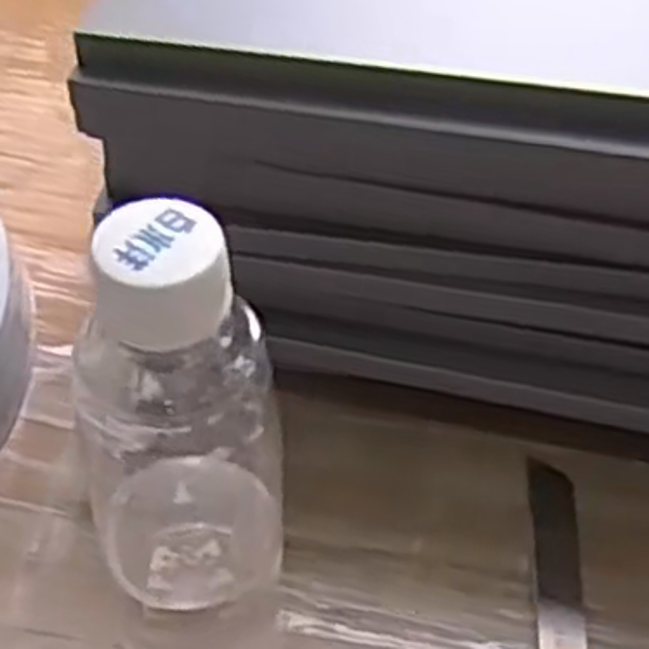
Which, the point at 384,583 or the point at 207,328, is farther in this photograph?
the point at 384,583

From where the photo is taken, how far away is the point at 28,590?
1.342ft

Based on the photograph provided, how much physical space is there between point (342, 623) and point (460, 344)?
7.74 inches

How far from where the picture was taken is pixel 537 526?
1.419 feet

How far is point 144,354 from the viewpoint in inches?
10.96

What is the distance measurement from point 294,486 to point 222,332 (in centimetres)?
18.8

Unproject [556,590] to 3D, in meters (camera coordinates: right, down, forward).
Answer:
(0.083, 0.096, 0.417)

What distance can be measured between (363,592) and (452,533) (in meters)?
0.04

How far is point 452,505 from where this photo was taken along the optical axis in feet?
1.48

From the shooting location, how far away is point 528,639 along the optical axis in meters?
0.40

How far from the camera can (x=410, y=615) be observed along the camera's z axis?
40.8 centimetres

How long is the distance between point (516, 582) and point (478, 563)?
0.61 inches

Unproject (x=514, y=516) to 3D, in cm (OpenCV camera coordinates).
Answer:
(7.3, 7.4, 44.4)

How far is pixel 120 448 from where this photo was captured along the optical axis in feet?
0.93

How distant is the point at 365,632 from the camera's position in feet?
1.32

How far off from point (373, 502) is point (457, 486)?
0.125 feet

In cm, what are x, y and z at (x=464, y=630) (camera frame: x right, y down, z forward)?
(4.9, 10.8, 40.5)

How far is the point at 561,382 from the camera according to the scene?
0.59m

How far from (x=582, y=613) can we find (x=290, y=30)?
11.48 inches
